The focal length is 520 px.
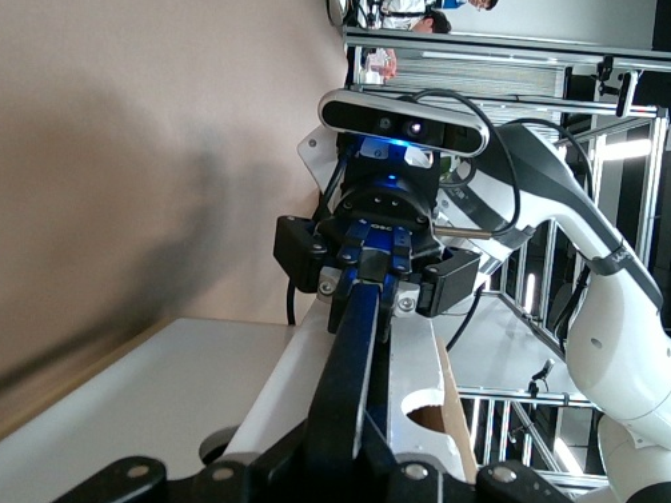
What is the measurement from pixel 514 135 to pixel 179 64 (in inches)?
11.91

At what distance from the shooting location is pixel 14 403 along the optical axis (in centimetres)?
24.5

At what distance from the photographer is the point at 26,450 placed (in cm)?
21.5

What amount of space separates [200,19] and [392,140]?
0.740 ft

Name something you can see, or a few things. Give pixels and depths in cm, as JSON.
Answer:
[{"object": "handle", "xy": [355, 348], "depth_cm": 15.0}]

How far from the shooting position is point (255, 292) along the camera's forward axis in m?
0.662

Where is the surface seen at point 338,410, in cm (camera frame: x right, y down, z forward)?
(0.1, 3.7, 12.3)

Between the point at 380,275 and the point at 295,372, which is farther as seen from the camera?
the point at 380,275

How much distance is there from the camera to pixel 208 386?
0.282 m

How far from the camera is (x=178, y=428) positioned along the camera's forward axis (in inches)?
9.35

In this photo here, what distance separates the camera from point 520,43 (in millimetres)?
1277

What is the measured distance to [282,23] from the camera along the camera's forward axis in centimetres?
68.1

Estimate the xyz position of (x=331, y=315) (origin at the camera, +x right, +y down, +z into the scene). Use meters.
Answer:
(-0.001, 0.024, 0.200)

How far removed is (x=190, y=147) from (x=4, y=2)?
20.5 cm

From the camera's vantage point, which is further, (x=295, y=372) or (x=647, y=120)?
(x=647, y=120)

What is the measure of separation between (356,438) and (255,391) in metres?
0.171

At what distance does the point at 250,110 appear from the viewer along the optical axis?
569mm

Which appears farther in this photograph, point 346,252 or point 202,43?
point 202,43
